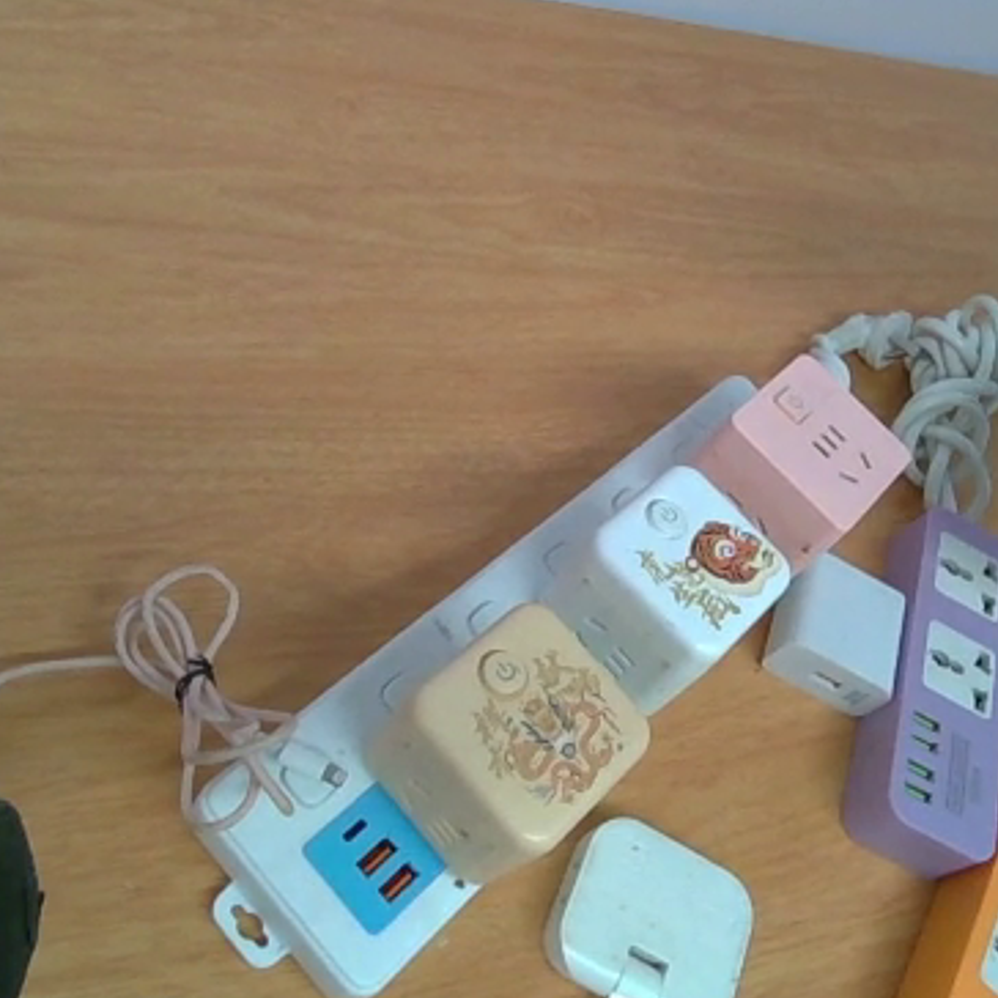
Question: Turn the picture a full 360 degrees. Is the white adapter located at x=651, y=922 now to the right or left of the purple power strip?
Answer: left

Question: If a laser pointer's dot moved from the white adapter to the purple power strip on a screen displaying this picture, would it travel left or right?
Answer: right

